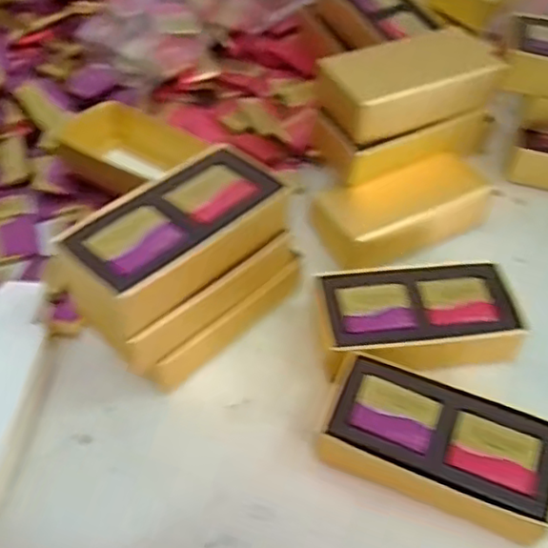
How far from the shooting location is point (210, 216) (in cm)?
33.0

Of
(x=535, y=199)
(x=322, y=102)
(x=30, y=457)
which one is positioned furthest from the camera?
(x=535, y=199)

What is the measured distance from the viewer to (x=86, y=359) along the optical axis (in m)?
0.380

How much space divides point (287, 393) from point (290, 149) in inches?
8.38

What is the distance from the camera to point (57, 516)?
1.056 ft

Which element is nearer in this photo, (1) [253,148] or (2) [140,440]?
(2) [140,440]

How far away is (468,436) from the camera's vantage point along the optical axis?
1.049 feet

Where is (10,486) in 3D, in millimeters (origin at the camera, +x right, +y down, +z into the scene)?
(-135, 109, 329)

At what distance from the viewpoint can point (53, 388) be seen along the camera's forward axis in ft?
1.199

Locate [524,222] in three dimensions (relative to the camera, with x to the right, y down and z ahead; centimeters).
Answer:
(18.1, -3.7, 46.3)

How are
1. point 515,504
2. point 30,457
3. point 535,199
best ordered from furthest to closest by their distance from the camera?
point 535,199, point 30,457, point 515,504

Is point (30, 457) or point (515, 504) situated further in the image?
point (30, 457)

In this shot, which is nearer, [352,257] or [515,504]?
[515,504]

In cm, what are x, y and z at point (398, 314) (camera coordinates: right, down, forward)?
(7.2, 2.3, 37.0)

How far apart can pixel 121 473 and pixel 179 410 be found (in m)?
0.046

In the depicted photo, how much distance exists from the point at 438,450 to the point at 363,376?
53 mm

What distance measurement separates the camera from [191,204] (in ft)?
1.106

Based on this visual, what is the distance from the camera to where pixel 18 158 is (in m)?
0.481

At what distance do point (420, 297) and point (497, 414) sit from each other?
0.080 m

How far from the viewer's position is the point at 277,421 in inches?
14.04

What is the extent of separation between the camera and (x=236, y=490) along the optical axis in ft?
1.092

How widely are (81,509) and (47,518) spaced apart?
1.7 cm

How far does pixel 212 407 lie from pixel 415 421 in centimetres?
11.3
